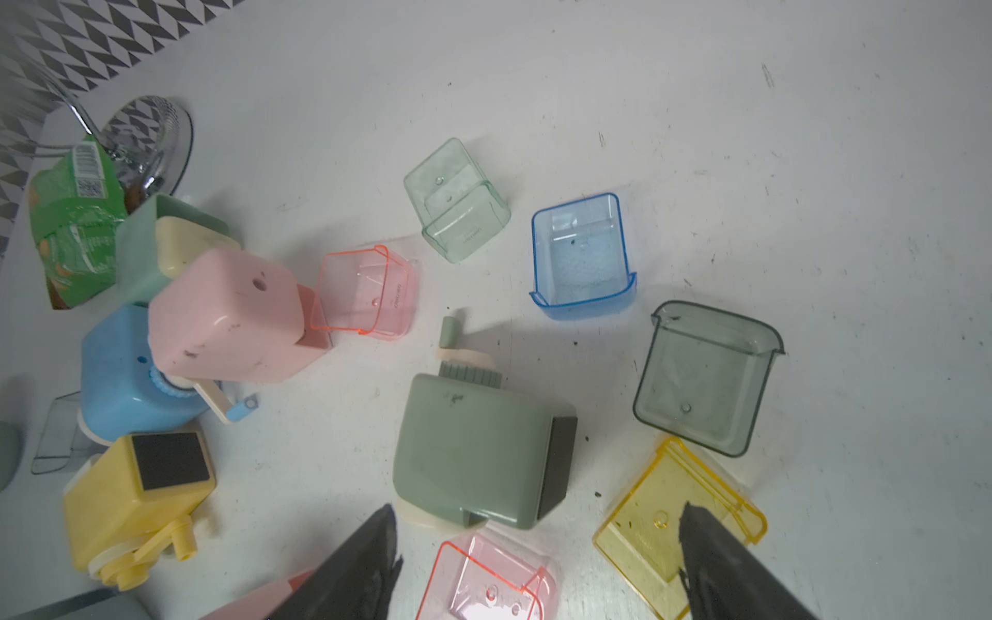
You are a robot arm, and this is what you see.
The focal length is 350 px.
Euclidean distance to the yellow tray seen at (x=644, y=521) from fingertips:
10.7 centimeters
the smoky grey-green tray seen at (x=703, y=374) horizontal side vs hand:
Right
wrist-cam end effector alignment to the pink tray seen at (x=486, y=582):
Left by 2.0 centimeters, down by 11.8 centimeters
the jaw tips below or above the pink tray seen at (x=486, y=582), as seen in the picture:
Above
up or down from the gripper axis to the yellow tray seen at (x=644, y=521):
Down
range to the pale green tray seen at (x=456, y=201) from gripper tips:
17.2 centimeters
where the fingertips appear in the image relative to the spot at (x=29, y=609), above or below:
Above
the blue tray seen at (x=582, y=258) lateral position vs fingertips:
Right by 3.6 centimeters
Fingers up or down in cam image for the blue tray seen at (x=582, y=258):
Up
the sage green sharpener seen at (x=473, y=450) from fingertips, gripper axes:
Left by 2.3 centimeters, down by 2.9 centimeters, forward by 5.0 centimeters
